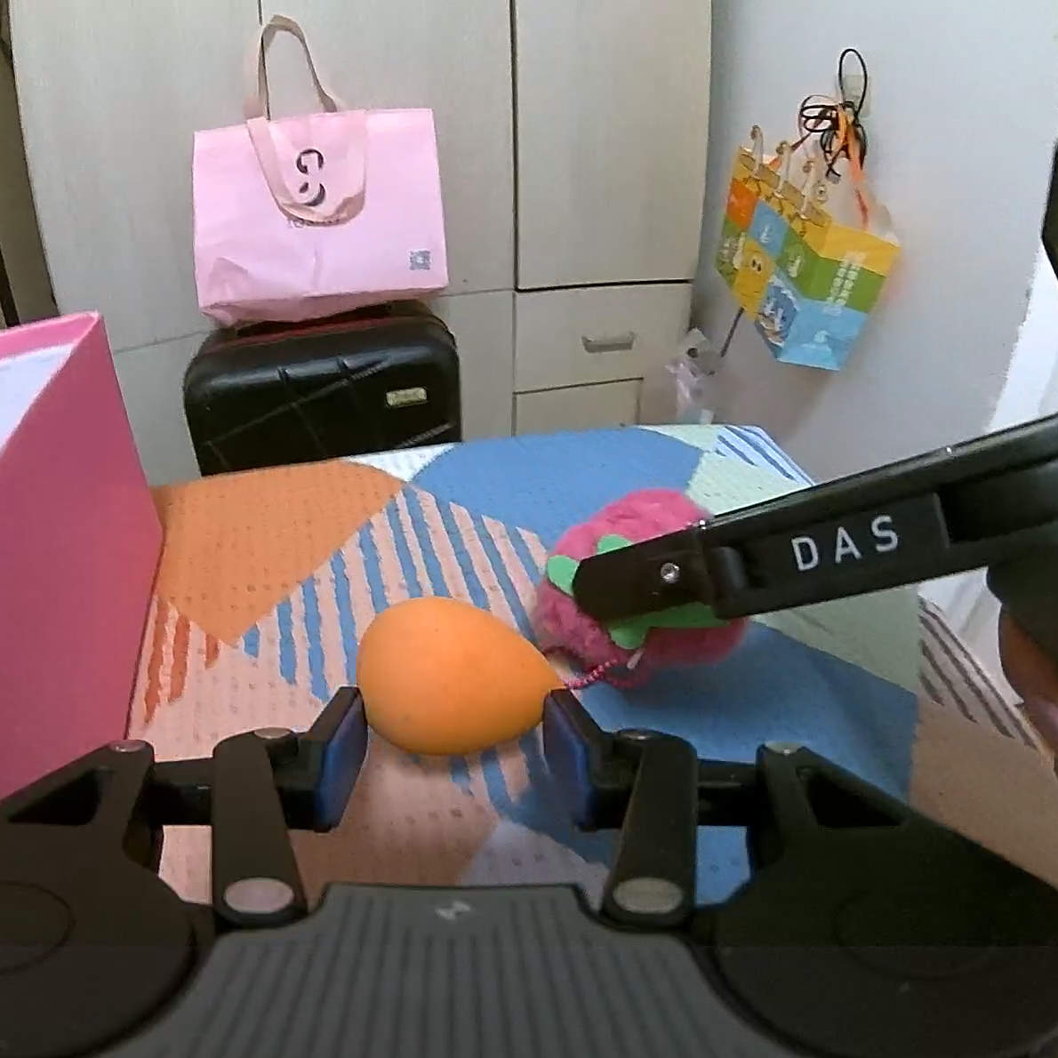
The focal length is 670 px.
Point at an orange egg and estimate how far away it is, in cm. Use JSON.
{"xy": [448, 680], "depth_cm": 15.1}
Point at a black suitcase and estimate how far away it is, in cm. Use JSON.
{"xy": [369, 379], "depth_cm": 78.2}
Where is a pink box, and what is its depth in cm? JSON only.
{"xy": [8, 660], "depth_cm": 13.3}
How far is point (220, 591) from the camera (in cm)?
26.1
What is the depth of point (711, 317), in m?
1.06
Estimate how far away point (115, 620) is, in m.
0.21
